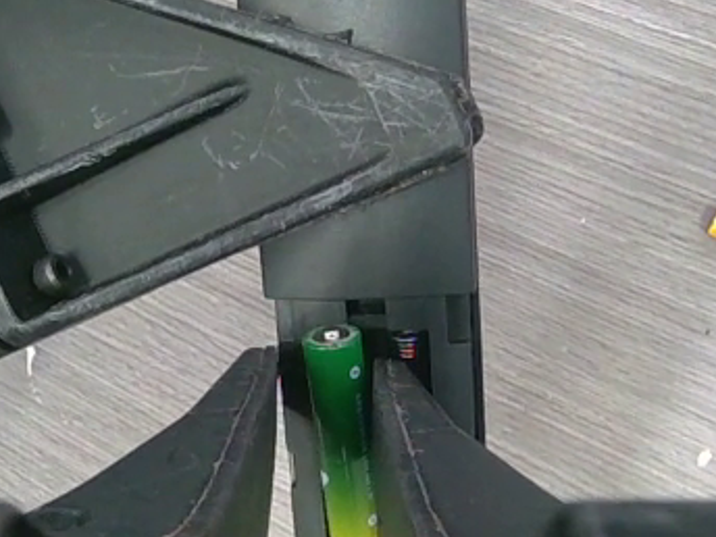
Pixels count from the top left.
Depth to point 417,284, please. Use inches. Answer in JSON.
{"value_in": 5.5}

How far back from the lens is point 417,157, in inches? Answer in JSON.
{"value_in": 5.0}

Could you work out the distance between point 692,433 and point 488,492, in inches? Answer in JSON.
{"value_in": 9.2}

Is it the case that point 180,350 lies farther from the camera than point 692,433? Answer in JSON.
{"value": true}

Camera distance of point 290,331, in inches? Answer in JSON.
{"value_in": 5.7}

